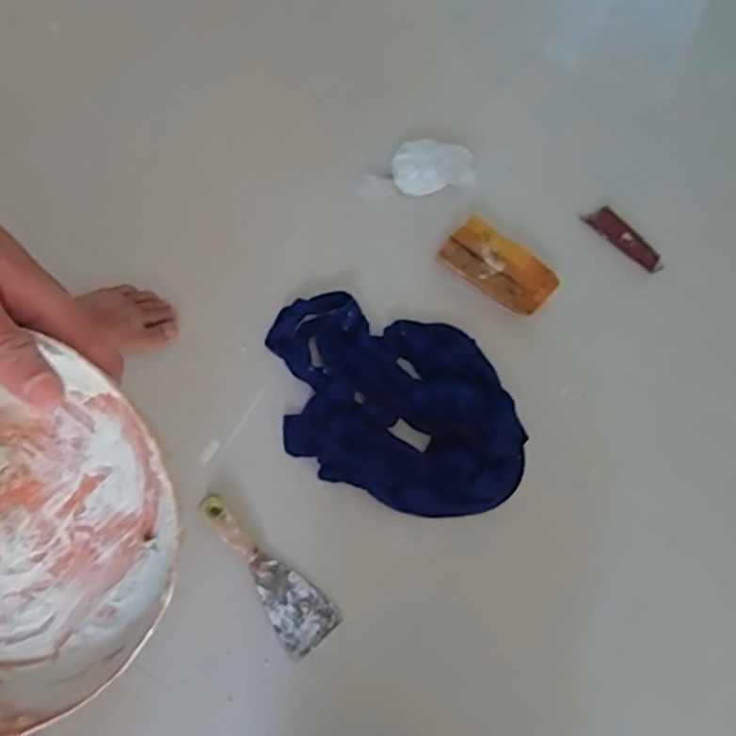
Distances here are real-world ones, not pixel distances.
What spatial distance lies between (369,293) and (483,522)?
1.334 ft

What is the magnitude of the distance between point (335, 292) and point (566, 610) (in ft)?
1.588

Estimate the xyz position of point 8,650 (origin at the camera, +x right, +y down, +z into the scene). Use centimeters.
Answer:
(-18.0, 14.2, 34.9)

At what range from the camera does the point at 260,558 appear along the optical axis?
2.659 ft

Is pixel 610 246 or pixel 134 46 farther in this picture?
pixel 134 46

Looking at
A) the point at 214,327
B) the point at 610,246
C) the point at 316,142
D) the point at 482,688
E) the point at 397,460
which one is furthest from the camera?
the point at 316,142

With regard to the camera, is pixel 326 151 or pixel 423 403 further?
pixel 326 151

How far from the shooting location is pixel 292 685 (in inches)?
30.09

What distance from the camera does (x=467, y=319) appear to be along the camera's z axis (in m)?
1.039

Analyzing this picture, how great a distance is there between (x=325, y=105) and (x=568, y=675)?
1217 millimetres

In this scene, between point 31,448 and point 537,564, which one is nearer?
point 31,448

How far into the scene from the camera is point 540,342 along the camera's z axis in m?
1.006

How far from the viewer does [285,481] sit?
858 mm

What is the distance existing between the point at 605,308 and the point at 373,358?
1.356 feet

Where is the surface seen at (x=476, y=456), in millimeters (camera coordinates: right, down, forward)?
(136, 110, 873)

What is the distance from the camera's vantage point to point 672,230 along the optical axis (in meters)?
1.003

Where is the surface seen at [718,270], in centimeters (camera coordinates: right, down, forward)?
(49.0, -13.6, 97.2)

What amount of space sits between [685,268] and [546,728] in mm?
651

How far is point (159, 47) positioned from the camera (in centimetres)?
158.2

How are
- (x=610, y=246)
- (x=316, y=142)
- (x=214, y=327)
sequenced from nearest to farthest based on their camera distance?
(x=214, y=327) → (x=610, y=246) → (x=316, y=142)

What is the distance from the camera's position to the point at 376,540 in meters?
0.827

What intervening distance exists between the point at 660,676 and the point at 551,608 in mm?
122

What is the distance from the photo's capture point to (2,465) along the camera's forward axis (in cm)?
34.8
